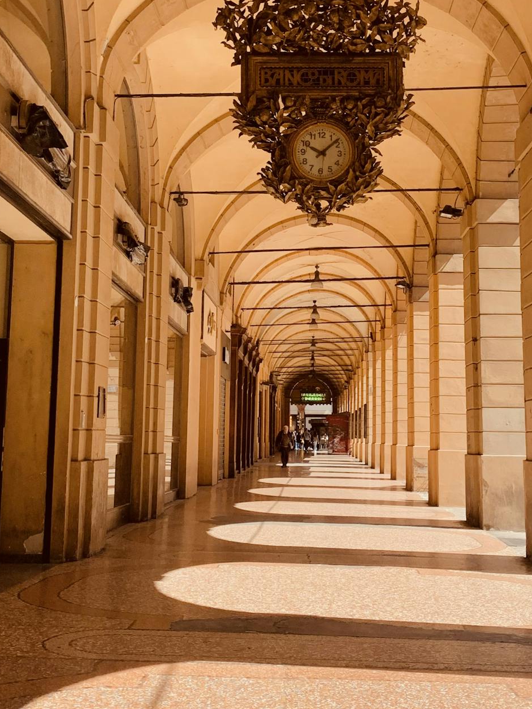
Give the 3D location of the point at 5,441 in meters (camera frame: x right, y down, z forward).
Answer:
(-2.51, 0.83, 9.52)

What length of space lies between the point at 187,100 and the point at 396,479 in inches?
563

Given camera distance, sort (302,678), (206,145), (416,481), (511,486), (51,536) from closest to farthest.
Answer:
(302,678), (51,536), (511,486), (206,145), (416,481)

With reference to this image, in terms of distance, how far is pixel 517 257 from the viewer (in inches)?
543

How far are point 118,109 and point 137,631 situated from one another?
7.83 metres

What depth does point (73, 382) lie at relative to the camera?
9.53 meters

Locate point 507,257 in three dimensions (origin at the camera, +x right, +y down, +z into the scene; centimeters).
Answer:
(349, -140, 1372)

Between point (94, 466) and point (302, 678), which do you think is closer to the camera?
point (302, 678)

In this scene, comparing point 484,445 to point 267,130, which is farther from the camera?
point 484,445

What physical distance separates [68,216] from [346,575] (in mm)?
4335

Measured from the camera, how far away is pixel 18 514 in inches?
373

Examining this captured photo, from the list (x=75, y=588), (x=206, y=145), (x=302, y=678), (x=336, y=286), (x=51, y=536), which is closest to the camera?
(x=302, y=678)

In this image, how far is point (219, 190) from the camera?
60.0ft

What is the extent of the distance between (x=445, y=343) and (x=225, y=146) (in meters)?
5.47

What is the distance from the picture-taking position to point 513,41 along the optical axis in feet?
32.9

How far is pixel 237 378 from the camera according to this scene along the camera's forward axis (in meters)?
30.2

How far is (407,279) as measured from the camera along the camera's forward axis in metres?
22.4

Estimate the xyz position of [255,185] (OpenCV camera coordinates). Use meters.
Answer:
(-0.22, -3.49, 19.72)

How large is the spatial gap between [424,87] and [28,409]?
7.52 meters

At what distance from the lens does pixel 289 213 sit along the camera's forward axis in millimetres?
23802

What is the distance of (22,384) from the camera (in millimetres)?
9534

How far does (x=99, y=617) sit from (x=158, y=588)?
118cm

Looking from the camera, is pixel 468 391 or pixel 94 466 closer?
pixel 94 466
